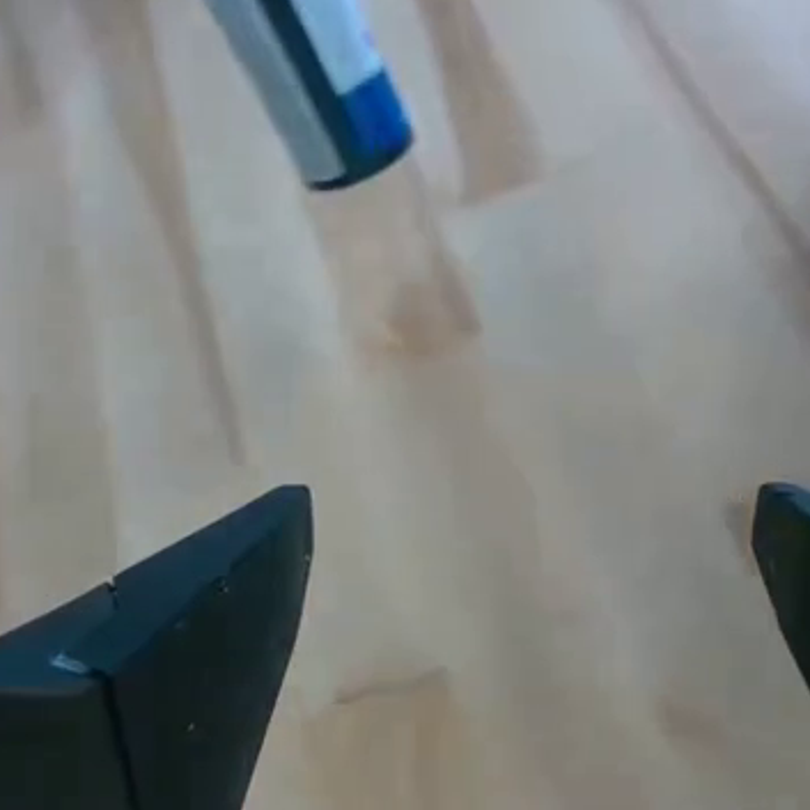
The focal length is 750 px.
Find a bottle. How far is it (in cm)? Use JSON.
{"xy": [297, 33], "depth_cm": 18.6}
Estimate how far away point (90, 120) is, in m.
0.32
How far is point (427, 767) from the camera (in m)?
0.20
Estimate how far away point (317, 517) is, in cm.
23.1
